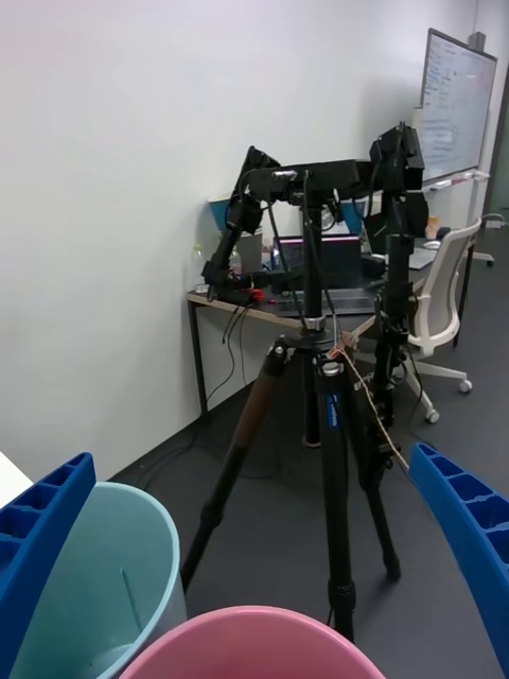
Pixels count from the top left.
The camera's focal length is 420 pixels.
I need to know which of the surface at [259, 562] and the surface at [242, 263] is farther from the camera. Tell me briefly. The surface at [242, 263], I'd say.
which is nearer, the surface at [143, 25] or the surface at [472, 115]
Tell me briefly. It's the surface at [143, 25].
Tell me: the surface at [466, 327] or the surface at [87, 418], which is nearer the camera? Tell me briefly. The surface at [87, 418] is closest.
What depth would a depth sensor at the camera report for the surface at [51, 218] (m)? No need to be exact. Tell me briefly. Depth: 1.3 metres.
What is the direct line distance between the surface at [143, 25] and the surface at [472, 115] (m)? No need to be exact. Tell me briefly. Around 3.1 metres.
